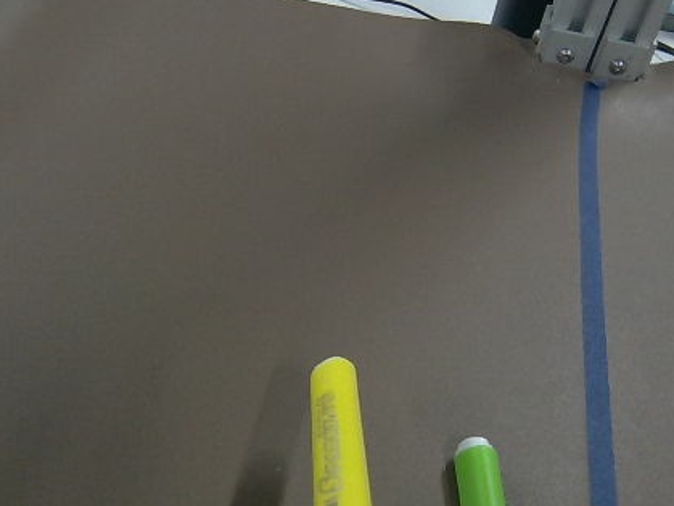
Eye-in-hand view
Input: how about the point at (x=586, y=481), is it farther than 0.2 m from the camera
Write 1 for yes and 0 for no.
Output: 1
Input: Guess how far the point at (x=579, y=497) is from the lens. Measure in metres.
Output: 0.277 m
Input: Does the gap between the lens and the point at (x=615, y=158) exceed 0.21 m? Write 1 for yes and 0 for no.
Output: 1
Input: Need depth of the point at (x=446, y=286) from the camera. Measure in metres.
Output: 0.344 m
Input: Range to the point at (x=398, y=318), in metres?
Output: 0.328 m
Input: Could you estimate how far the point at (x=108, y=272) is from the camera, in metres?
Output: 0.328 m
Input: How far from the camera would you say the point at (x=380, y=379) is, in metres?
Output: 0.304 m
